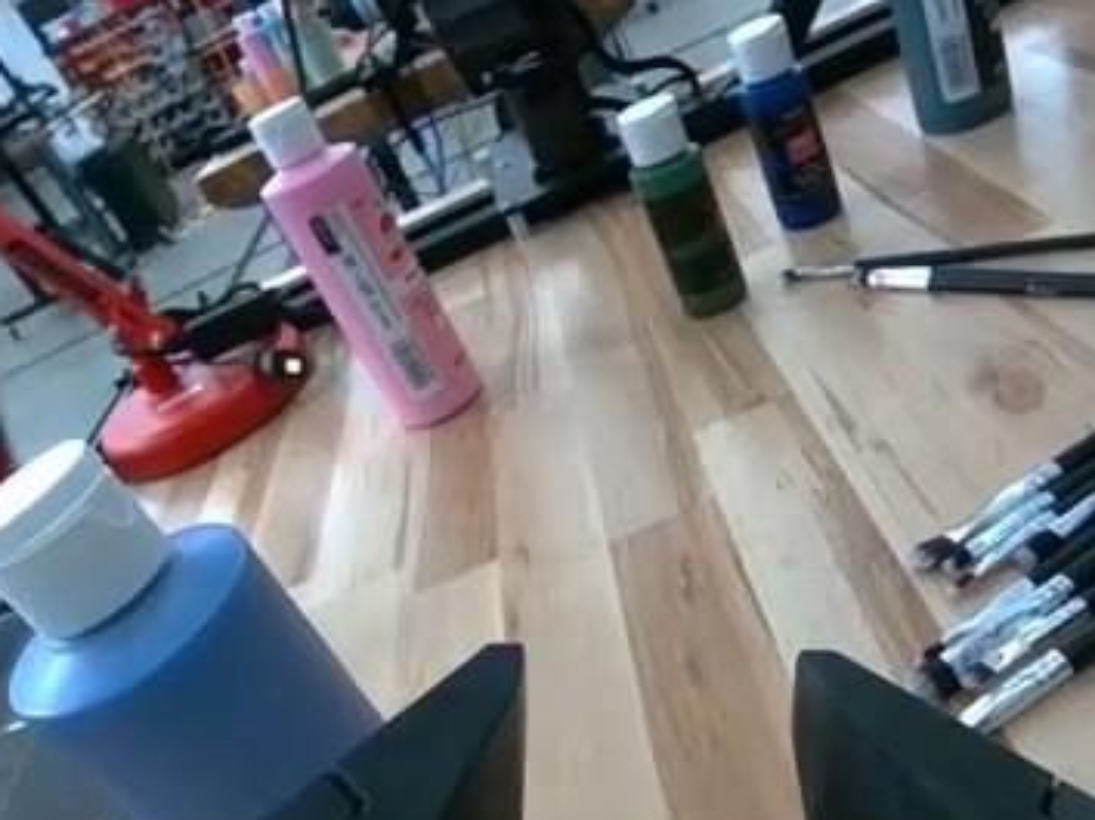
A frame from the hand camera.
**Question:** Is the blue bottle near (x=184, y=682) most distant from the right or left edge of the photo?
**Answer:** Right

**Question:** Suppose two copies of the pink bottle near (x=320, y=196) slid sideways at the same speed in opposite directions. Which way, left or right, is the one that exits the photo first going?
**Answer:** Left

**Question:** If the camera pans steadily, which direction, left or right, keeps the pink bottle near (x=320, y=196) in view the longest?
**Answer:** Left

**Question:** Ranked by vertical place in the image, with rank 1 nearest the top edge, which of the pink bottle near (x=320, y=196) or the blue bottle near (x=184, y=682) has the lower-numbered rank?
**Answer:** The pink bottle

